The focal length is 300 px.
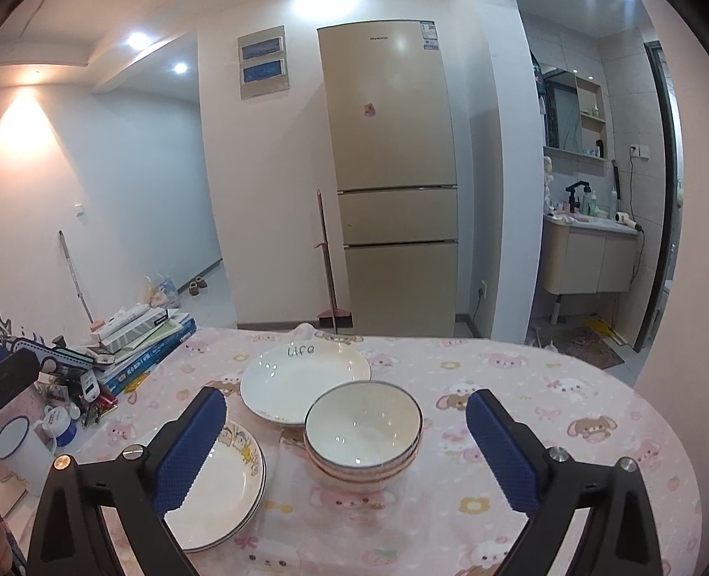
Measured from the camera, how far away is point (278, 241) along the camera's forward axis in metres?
1.823

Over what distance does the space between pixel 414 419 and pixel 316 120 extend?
1702 millimetres

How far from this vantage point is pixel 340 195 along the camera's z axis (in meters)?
1.225

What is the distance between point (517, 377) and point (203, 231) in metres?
3.865

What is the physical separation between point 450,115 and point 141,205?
111.95 inches

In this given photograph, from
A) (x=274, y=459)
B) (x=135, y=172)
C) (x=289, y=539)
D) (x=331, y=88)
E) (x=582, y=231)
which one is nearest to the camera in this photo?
(x=289, y=539)

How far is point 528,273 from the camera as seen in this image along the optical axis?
4.420 ft

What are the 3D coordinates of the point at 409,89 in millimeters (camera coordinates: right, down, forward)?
(236, -835, 1021)

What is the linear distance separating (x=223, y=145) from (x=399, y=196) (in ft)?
4.017

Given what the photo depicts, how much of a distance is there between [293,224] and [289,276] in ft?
1.134

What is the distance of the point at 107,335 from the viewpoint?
488mm

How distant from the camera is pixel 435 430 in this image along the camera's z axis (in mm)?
344

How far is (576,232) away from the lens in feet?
3.971

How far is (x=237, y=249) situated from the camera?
186.9cm

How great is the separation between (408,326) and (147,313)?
1.156m

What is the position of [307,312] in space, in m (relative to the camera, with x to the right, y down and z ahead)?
(-0.322, 0.166, 1.992)

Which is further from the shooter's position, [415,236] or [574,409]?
[415,236]

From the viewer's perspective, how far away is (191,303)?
2721 mm

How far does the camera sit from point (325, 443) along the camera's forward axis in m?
0.258

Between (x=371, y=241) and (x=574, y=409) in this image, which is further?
(x=371, y=241)

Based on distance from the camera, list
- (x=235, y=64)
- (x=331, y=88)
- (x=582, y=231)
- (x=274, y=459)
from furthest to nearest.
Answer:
(x=235, y=64) → (x=582, y=231) → (x=331, y=88) → (x=274, y=459)

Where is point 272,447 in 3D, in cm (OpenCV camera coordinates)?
(-10.5, 20.6, 33.2)

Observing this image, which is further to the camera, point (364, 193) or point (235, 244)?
point (235, 244)
